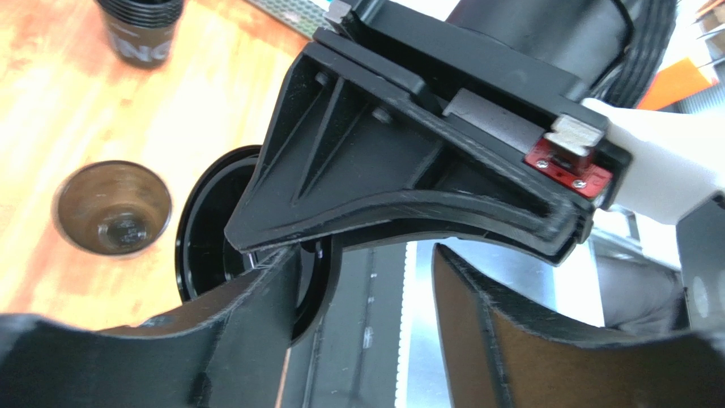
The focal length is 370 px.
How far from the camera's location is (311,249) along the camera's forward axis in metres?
0.160

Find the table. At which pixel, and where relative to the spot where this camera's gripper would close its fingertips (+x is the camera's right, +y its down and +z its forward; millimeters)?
(204,102), offset (-218, -160, 342)

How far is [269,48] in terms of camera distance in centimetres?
56.9

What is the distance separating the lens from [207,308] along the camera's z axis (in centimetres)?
8.1

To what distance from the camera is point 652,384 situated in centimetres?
3.9

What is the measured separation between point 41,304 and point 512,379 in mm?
447

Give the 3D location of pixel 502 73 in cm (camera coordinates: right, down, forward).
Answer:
(3.3, -3.3, 9.0)

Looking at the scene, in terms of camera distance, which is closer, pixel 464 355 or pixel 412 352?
pixel 464 355

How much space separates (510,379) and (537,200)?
0.130 feet

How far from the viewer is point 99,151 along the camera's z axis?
0.414m

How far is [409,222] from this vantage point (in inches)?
5.57

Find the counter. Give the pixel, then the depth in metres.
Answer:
[51,110], 0.403 metres

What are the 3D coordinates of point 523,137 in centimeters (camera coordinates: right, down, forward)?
(3.9, -1.7, 9.1)

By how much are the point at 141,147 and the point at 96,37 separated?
15.4 centimetres

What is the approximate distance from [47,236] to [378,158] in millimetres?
414

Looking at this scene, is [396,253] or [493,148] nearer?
[493,148]

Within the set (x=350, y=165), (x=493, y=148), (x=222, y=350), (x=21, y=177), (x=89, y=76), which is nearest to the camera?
(x=222, y=350)

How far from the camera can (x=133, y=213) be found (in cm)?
40.8

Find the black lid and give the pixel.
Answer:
(208, 255)

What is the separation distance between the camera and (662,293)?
0.884m

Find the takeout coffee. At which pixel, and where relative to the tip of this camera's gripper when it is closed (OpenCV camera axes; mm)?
(111,208), offset (-278, -18, 247)
